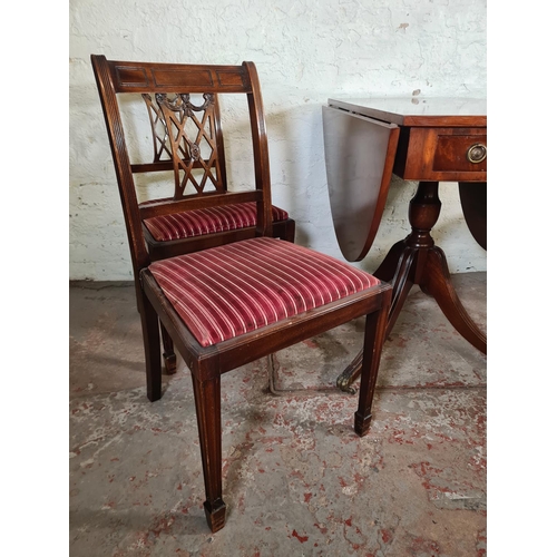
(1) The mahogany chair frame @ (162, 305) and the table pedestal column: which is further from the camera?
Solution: the table pedestal column
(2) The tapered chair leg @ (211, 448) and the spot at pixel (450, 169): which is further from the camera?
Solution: the spot at pixel (450, 169)
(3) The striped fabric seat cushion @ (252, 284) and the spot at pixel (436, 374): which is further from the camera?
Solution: the spot at pixel (436, 374)
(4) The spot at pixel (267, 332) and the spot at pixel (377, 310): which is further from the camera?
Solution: the spot at pixel (377, 310)
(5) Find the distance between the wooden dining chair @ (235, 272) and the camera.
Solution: 1.42 metres
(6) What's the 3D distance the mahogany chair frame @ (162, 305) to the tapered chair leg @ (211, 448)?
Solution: 0.32 metres
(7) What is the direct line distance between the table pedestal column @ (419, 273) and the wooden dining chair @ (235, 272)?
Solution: 0.75 metres
